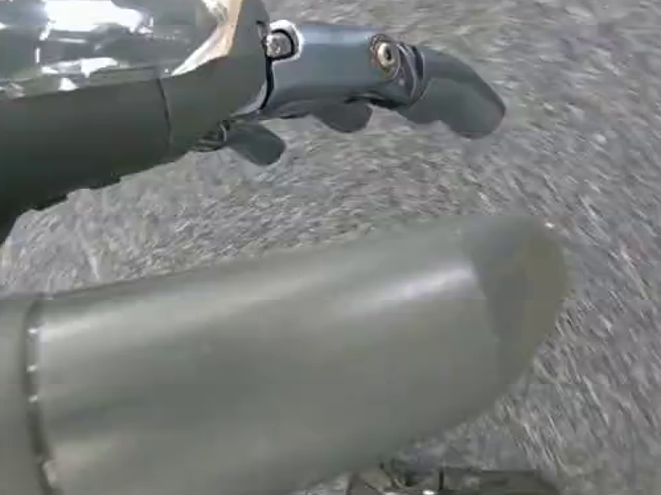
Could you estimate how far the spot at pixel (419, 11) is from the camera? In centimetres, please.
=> It's roughly 68.4cm from the lens.
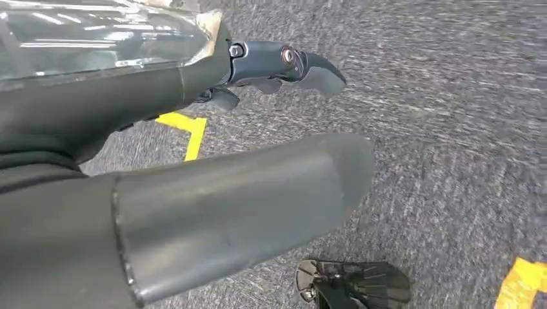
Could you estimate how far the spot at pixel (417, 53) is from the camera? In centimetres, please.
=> It's roughly 56.3cm from the lens.
